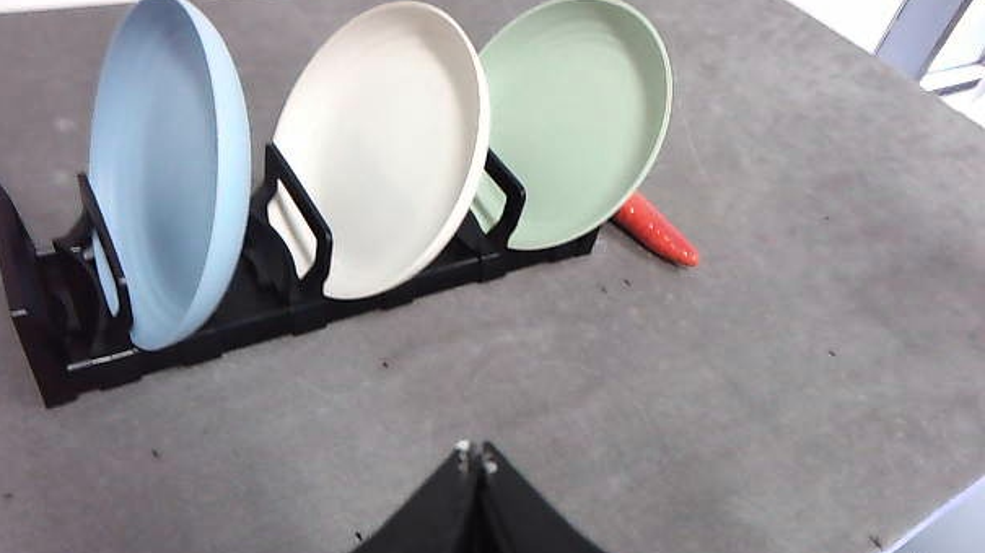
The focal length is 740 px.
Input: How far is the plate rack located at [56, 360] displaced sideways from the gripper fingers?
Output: 23.3 centimetres to the left
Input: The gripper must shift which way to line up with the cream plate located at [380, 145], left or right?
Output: left
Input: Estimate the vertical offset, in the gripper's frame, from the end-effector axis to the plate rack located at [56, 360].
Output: 9.4 centimetres down
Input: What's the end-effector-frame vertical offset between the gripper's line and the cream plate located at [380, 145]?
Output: 0.3 centimetres up
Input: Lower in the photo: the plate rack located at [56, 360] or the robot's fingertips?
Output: the robot's fingertips
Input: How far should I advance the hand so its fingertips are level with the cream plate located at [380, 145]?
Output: roughly 42.1 centimetres
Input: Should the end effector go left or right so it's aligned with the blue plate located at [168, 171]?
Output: left
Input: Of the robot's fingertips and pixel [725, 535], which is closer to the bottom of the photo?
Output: pixel [725, 535]
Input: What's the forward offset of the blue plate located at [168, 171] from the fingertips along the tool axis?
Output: roughly 34.7 centimetres
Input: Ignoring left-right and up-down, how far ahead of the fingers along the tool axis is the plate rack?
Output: roughly 26.3 centimetres
